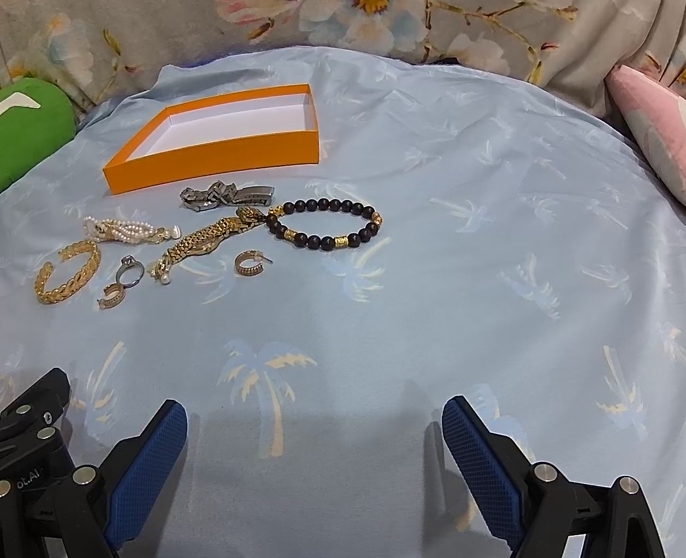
Of pixel (436, 507) and pixel (350, 280), the camera is closer to pixel (436, 507).
The estimated depth of pixel (282, 170) from the camera is 0.278 m.
In the real scene, pixel (436, 507) and pixel (282, 170) are separated by 0.266 m, point to point.
Seen from the camera, of pixel (353, 375) and pixel (579, 194) the further one is pixel (579, 194).
From the viewpoint of this photo, pixel (364, 541) is 0.089 m away.
Measured from the camera, pixel (587, 327) is 0.157 m away.
